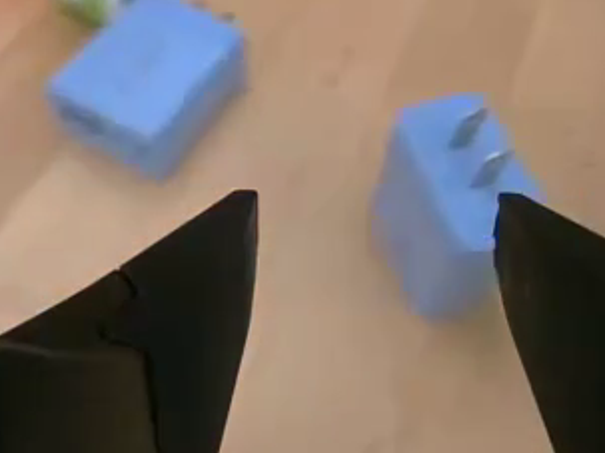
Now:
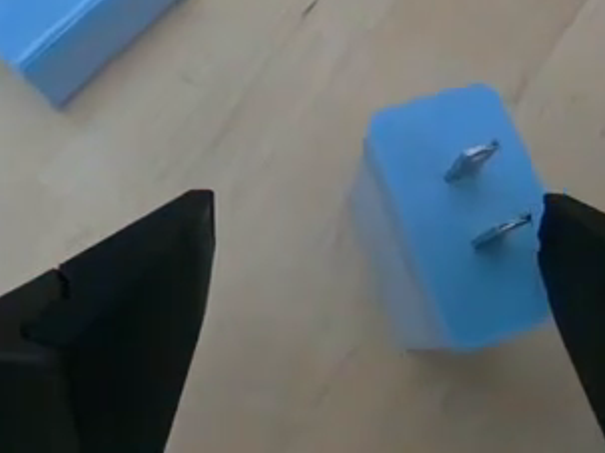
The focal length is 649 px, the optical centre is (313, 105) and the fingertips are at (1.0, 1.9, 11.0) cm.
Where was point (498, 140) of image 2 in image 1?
[485, 111]
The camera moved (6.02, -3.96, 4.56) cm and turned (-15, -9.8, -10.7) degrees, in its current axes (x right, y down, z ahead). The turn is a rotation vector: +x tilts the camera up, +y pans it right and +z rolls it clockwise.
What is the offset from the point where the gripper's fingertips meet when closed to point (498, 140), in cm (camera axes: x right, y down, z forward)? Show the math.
Same point in image 1: (485, 111)
Lens distortion: small
Corrected for the turn = (485, 111) rotated by (15, 9.8, 10.7) degrees = (629, -21)
Parallax in y = -21 - 140 = -161 px
Pixels from centre = -21 - 105 = -126 px
Depth = (focal length * move down - pixels from centre * move ahead) / parallax = (649 * (-3.96) - (-126) * 4.56) / (-161) = (-2570.04 - (-574.56)) / (-161) = -1995.48 / (-161) = 12.4 cm
Right of the camera = (x - centre x) * depth / focal length = (498 - 313) * 12.4 / 649 = 3.5 cm
Down from the camera = (y - centre y) * depth / focal length = (140 - 105) * 12.4 / 649 = 0.7 cm
Offset = (right, down, depth) - fingertips = (3.5, 0.7, 12.4) - (1.0, 1.9, 11.0) = (2.5, -1.2, 1.4) cm
Would the fingertips close on that exact spot? no
